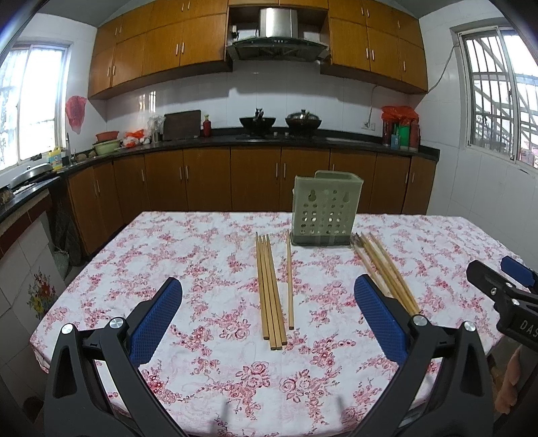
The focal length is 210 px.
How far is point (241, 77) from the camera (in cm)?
170.2
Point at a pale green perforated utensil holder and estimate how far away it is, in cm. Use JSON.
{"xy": [325, 199], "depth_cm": 38.2}
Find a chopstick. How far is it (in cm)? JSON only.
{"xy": [374, 238], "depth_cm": 44.4}
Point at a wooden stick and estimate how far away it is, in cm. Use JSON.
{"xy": [258, 255], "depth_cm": 38.7}
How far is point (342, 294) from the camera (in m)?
0.293
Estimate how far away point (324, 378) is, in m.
0.170
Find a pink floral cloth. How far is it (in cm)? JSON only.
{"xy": [214, 372], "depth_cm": 17.5}
